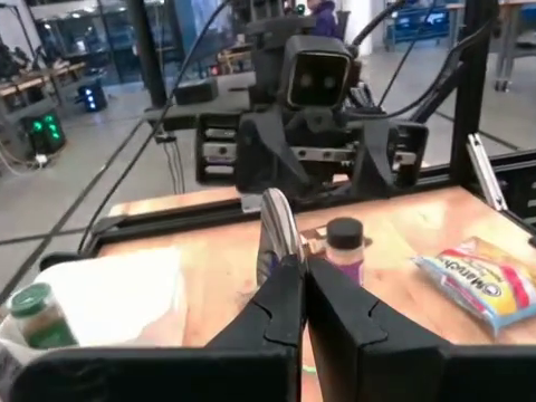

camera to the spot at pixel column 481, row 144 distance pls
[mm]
678

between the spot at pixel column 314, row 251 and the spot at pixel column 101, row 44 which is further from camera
spot at pixel column 101, row 44

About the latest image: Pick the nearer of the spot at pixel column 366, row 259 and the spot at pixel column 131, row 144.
spot at pixel column 366, row 259

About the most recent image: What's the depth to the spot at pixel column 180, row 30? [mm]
895

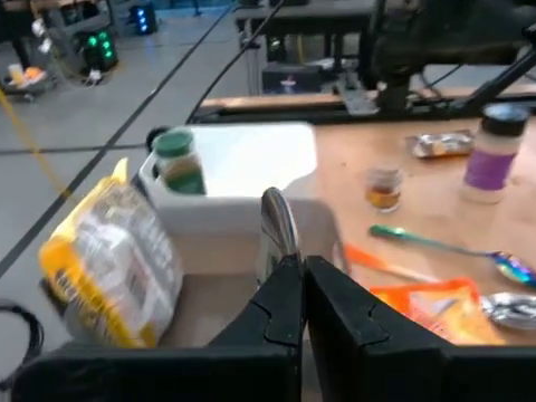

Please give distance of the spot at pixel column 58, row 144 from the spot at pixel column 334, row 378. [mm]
3155

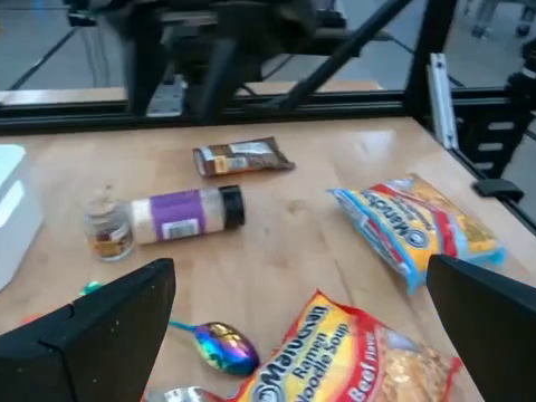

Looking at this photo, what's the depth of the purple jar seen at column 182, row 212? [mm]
354

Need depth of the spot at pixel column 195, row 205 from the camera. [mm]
359

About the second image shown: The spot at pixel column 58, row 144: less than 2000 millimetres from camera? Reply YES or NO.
NO

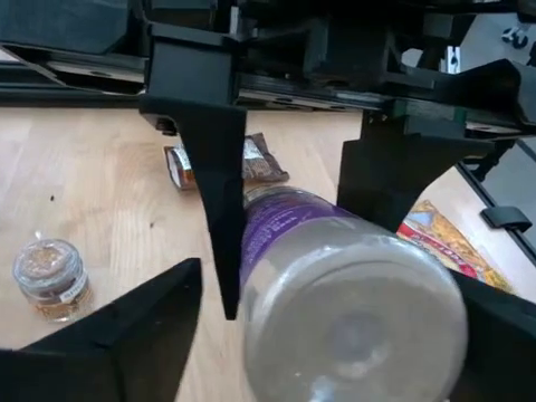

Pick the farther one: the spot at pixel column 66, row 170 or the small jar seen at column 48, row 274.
spot at pixel column 66, row 170

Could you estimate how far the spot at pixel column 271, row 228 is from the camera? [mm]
96

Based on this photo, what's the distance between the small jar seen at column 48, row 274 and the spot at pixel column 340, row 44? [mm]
226

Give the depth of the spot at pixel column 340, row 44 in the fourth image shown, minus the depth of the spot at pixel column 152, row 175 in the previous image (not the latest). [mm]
-375

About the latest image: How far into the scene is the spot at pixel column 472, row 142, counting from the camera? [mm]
113

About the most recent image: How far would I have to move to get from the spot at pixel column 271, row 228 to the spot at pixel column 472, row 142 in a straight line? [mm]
70

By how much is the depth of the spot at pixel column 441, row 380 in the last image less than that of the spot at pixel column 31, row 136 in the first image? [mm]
4038

